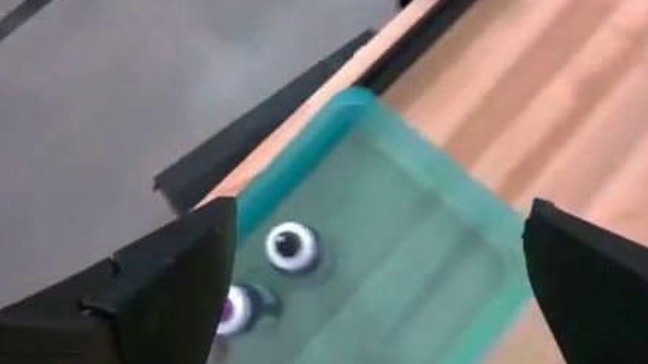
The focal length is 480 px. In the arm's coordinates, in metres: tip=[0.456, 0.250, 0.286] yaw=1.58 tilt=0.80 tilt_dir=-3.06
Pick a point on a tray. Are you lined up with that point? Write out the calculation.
Tray: pixel (430, 240)
Spot straight below the gripper: (387, 325)
Offset right in the picture ≈ 0.037 m
Offset up in the picture ≈ 0.061 m
Picture right, in the arm's axes = (cos(yaw), sin(yaw)) = (cos(1.58), sin(1.58)) = (-0.009, 1.000)
Picture up, in the arm's axes = (-sin(yaw), cos(yaw)) = (-1.000, -0.009)
Move = offset right × picture right + offset up × picture up = 0.037 × (-0.009, 1.000) + 0.061 × (-1.000, -0.009) = (-0.061, 0.036) m
Target = tip + move = (0.456, 0.250) + (-0.061, 0.036) = (0.395, 0.286) m
Length of the move = √((-0.061)² + 0.036²) = 0.071 m
Lined up (within 0.02 m)? 0.071 ≥ 0.02, so no
